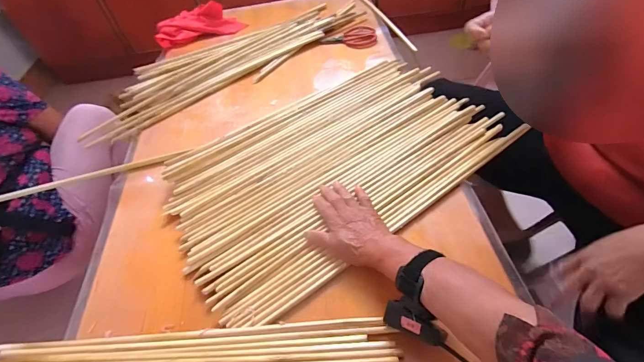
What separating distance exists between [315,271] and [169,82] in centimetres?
56.9

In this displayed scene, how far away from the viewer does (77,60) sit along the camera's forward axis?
1.497m

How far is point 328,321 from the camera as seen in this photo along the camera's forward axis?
42.8cm

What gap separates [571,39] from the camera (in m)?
0.558

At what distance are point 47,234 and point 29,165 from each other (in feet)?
0.505

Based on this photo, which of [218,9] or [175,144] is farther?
[218,9]

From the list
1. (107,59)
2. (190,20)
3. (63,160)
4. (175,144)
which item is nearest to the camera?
(175,144)

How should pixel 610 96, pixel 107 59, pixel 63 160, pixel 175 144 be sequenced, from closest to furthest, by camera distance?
pixel 610 96 → pixel 175 144 → pixel 63 160 → pixel 107 59

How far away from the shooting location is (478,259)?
462mm

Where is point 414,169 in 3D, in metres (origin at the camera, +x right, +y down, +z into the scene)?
(0.155, -0.019, 0.570)

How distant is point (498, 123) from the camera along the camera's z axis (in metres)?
0.599

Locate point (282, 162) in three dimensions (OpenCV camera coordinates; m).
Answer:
(-0.068, -0.033, 0.610)

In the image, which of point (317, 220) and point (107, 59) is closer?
point (317, 220)

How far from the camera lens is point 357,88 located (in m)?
0.705

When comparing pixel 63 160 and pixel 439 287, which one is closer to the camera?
pixel 439 287

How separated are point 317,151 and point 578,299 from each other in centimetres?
44.1

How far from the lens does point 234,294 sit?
46.8 centimetres

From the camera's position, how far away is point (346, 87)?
71.2 centimetres

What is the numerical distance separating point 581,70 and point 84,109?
107.0cm

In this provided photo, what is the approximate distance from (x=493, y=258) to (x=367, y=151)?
0.260 m

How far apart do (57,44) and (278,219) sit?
147.5cm

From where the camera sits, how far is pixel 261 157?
621 mm

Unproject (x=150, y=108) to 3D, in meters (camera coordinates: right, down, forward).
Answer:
(-0.366, -0.155, 0.751)
